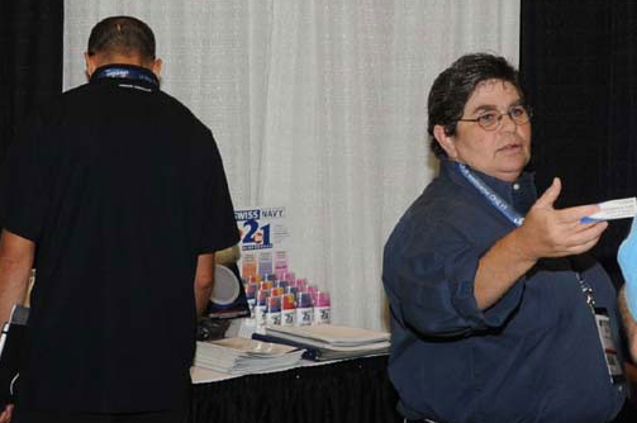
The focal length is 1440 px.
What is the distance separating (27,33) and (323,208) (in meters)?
1.07

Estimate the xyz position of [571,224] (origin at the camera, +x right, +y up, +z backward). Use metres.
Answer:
(0.36, -0.02, -2.04)

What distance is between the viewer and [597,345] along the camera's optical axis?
8.13 feet

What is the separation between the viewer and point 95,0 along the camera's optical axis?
447 centimetres

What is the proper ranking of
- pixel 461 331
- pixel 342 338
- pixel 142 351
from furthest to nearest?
1. pixel 342 338
2. pixel 142 351
3. pixel 461 331

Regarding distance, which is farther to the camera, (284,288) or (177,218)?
(284,288)

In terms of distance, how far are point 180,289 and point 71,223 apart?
290mm

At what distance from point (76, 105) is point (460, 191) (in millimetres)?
1003

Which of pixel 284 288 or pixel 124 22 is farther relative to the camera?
pixel 284 288

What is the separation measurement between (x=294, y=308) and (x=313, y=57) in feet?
2.73

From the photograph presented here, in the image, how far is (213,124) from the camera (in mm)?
4567

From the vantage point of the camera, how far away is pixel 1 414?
3.22 m

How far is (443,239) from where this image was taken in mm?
2403

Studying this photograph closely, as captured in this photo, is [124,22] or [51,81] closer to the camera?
[124,22]

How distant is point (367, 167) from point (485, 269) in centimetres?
235

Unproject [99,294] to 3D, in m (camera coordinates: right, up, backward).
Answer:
(-0.47, -0.18, -3.14)

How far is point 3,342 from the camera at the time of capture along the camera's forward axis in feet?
10.3

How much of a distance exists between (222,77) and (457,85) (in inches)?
77.1

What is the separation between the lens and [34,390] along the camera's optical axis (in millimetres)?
3151

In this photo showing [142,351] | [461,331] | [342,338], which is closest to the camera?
[461,331]

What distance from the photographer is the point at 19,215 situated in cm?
314

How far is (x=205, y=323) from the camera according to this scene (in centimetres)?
401

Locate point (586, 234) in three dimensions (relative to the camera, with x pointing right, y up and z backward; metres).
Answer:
(0.38, -0.03, -2.04)
